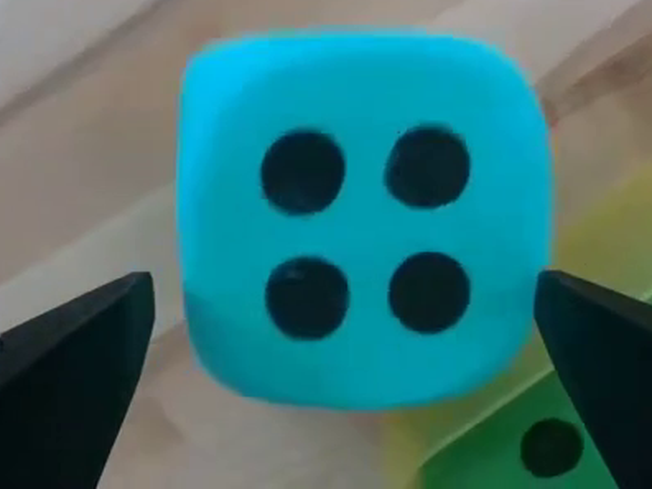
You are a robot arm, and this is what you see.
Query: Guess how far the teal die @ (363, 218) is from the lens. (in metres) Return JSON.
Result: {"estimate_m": 0.103}
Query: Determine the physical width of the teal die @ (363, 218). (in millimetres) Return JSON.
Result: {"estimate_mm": 74}
